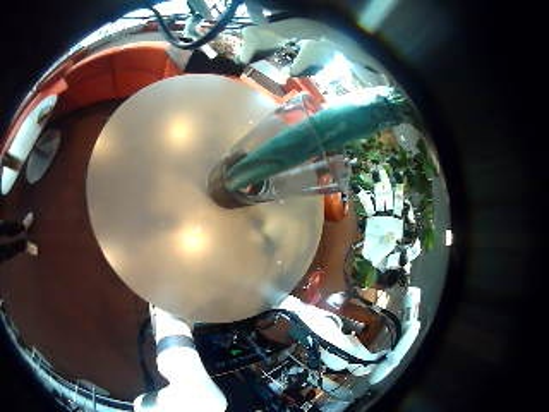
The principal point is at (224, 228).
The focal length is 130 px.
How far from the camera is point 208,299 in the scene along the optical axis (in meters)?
0.309

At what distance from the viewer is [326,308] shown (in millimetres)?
1025

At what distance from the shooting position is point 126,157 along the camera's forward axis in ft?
0.699

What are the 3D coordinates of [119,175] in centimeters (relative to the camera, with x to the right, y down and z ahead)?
(-21.7, -11.1, 21.1)

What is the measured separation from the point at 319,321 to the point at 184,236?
1.584ft

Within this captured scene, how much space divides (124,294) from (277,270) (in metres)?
1.175

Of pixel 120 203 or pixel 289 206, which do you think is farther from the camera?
pixel 289 206

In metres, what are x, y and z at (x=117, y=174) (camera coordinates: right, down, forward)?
(-0.222, -0.115, 0.209)

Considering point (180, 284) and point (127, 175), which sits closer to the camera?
point (127, 175)

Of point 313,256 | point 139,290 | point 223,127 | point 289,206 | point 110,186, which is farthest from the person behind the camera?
point 313,256

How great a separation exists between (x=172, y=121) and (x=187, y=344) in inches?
20.87

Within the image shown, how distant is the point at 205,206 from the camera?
11.67 inches

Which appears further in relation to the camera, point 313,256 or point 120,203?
point 313,256

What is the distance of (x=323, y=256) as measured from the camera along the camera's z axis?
81.94 inches

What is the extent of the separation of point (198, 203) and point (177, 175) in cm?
7.8

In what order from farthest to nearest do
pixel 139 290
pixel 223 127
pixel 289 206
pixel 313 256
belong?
pixel 313 256, pixel 289 206, pixel 223 127, pixel 139 290

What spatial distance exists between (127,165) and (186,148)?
139mm

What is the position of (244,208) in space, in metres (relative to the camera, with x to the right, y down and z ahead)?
(0.059, -0.055, 0.344)

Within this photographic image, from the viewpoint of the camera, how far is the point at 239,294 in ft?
1.144

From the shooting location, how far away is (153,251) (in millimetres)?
251

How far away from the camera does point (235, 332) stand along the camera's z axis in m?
0.400

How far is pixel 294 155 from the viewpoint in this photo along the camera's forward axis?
98 millimetres

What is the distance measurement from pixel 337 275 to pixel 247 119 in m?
4.152
